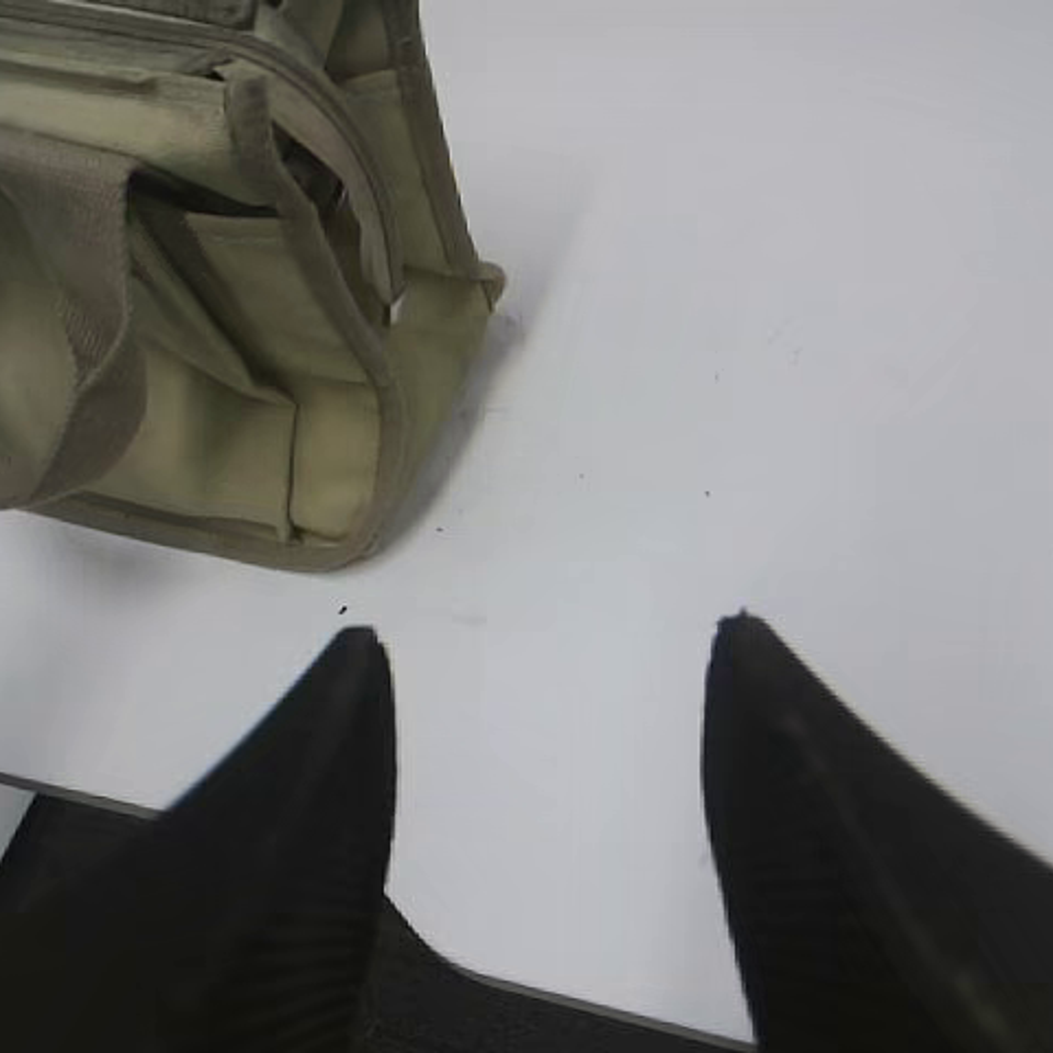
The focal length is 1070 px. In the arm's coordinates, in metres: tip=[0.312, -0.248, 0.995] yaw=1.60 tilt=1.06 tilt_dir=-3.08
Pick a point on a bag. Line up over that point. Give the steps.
Bag: at (165, 286)
Spot straight below the gripper: (576, 1052)
Error right in the picture ≈ -0.110 m
Error up in the picture ≈ 0.176 m
Picture right, in the arm's axes = (cos(yaw), sin(yaw)) = (cos(1.60), sin(1.60)) = (-0.029, 1.000)
Picture up, in the arm's axes = (-sin(yaw), cos(yaw)) = (-1.000, -0.029)
Move = error right × picture right + error up × picture up = -0.110 × (-0.029, 1.000) + 0.176 × (-1.000, -0.029) = (-0.173, -0.115) m
New position = tip + move = (0.312, -0.248) + (-0.173, -0.115) = (0.139, -0.363) m
Distance to move = √((-0.173)² + (-0.115)²) = 0.208 m
Lined up before the move (within 0.02 m)? 0.208 ≥ 0.02, so no
